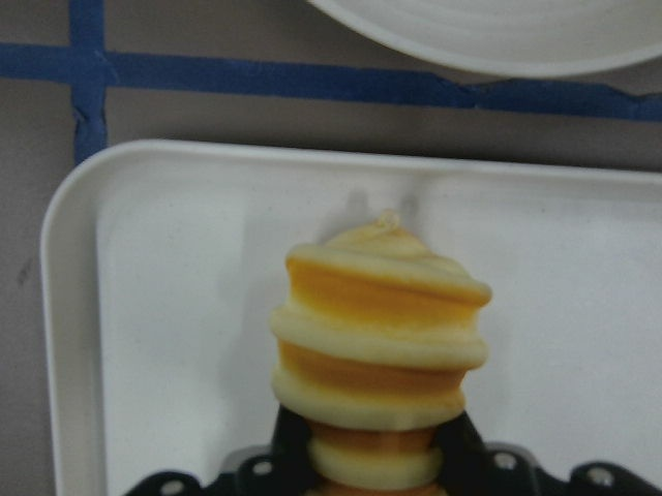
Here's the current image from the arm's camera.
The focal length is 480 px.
Query: Would you say the surface at x=63, y=322 sits under 30 cm away from the camera?
Result: Yes
Query: Would you say the surface at x=22, y=455 sits under 40 cm away from the camera?
Result: Yes
Query: Would you say the surface at x=377, y=435 sits under 8 cm away from the camera?
Result: No
Query: Would you say the surface at x=517, y=422 sits under 7 cm away from the camera?
Result: No
Query: Would you say the surface at x=638, y=71 sits under 6.4 cm away from the camera?
Result: No
